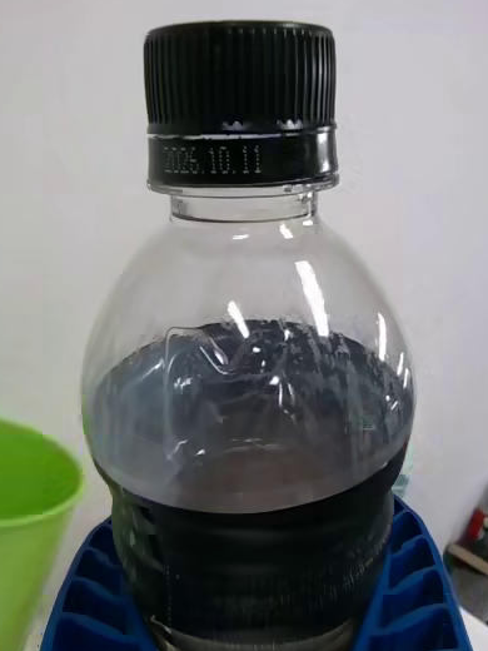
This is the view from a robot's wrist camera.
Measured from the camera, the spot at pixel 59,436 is 46.7 cm away.
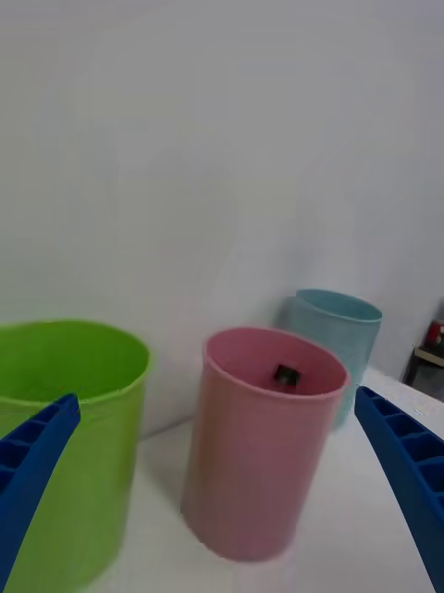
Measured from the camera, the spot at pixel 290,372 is 47.6 cm away.
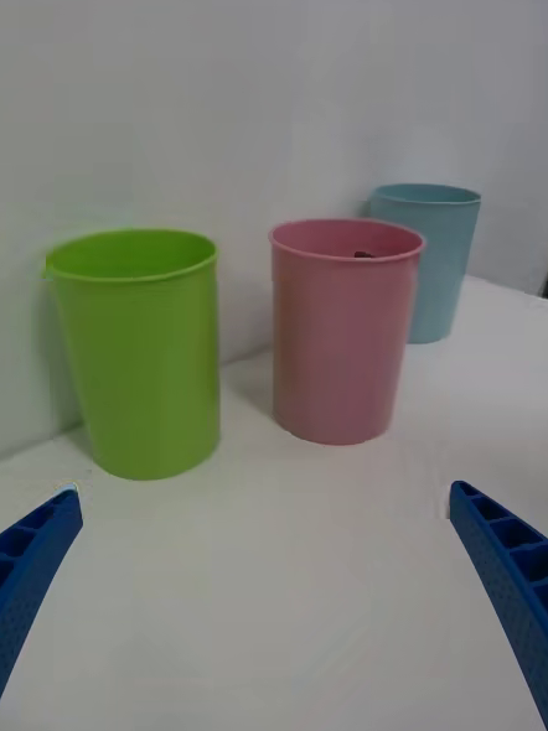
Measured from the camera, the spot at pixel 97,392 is 47.1 cm away.
